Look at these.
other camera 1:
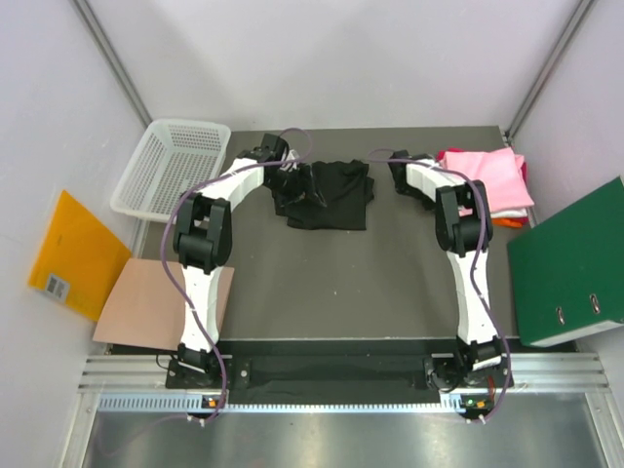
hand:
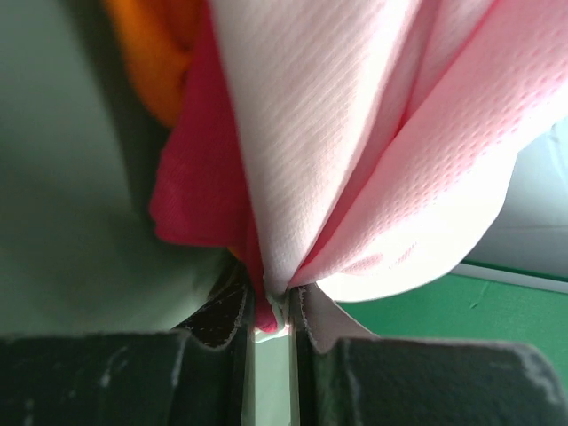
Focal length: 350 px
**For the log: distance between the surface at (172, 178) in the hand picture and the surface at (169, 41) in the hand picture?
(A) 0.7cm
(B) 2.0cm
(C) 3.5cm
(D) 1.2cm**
(C)

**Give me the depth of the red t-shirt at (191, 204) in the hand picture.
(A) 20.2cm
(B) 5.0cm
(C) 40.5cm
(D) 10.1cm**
(D)

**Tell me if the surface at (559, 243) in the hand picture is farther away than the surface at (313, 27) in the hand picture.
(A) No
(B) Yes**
(B)

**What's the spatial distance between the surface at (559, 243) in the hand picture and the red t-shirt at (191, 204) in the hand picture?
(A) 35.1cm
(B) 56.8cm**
(A)

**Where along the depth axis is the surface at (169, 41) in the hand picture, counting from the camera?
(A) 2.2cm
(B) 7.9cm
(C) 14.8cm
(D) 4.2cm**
(B)

